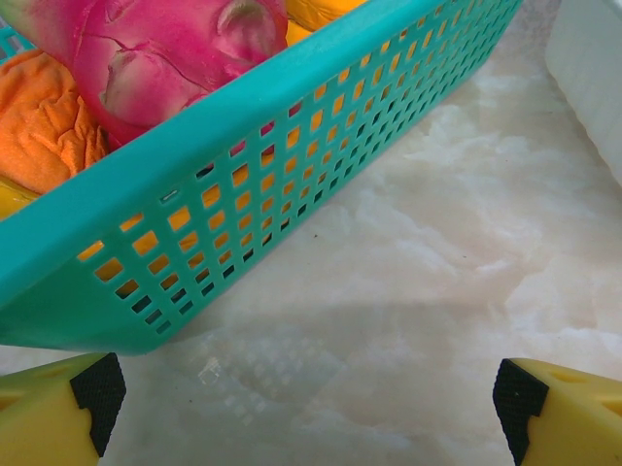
how much deeper in the frame is the spot at (260, 22) than the spot at (346, 33)
Give it in millimeters.

45 mm

how much deeper in the frame is the spot at (238, 401) than the spot at (151, 251)
Give it in millimeters.

40 mm

how much deeper in the frame is the spot at (458, 242) than the spot at (334, 140)
Give it in millimeters.

29 mm

Distance from the spot at (238, 401) to the spot at (151, 251)? Give it in millimeters.

72 mm

camera to the spot at (471, 433) distance pls
Give it in millimeters.

131 mm

